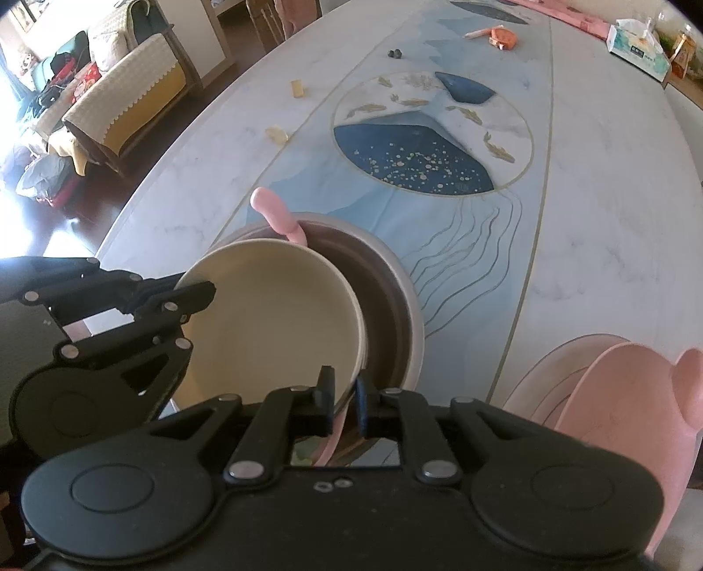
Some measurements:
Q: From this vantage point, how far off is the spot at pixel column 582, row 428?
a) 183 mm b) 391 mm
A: a)
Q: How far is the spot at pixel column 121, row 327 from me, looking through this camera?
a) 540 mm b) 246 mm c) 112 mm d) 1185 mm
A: c)
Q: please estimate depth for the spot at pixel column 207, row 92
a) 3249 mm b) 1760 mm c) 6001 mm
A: b)
